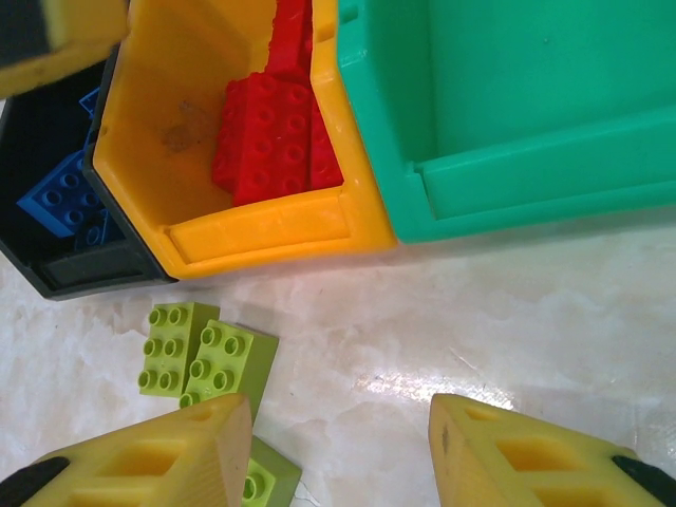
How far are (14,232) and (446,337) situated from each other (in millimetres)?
257

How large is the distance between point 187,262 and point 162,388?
2.49 inches

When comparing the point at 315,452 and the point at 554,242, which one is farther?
the point at 315,452

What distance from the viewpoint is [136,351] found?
0.837 feet

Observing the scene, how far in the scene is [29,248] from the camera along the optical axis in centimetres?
25.4

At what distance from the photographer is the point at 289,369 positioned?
197 millimetres

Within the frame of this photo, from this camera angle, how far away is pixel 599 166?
0.119 m

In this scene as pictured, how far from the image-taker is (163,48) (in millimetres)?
212

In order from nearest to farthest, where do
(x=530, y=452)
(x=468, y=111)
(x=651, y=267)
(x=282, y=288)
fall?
(x=530, y=452) < (x=651, y=267) < (x=468, y=111) < (x=282, y=288)

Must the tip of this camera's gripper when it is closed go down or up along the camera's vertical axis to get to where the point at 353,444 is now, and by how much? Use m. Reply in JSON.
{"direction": "down", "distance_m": 0.042}

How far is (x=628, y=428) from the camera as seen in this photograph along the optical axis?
0.424ft

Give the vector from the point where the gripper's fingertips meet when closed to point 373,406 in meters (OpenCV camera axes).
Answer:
(0.014, 0.026, 0.079)

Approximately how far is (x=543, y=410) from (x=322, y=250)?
9.8cm

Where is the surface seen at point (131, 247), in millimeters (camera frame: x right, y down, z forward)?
(-104, -5, 207)

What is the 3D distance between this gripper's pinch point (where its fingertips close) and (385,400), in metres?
0.082

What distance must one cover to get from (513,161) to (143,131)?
0.536 ft

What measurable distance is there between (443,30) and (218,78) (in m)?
0.128

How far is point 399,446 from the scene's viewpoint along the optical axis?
0.532 ft

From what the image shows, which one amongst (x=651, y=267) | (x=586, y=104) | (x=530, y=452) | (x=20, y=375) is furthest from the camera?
(x=20, y=375)

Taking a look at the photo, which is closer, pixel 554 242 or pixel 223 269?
pixel 554 242

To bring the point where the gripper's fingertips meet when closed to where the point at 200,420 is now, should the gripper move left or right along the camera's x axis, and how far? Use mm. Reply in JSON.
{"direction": "left", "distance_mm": 26}

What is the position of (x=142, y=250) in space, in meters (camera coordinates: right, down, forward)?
(-0.096, -0.004, 0.203)

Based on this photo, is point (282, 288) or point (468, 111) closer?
point (468, 111)

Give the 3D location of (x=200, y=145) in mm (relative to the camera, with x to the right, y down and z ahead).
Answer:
(-75, -61, 224)

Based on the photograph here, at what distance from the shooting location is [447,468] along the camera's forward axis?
0.081 metres

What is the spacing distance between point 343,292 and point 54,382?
234 mm

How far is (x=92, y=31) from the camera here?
137 mm
